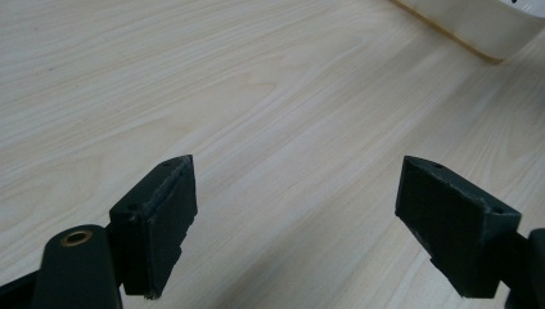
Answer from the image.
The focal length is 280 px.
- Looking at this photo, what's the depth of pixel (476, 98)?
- ~9.9 in
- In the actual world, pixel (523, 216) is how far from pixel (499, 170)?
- ~1.4 in
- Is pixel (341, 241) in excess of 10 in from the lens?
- no
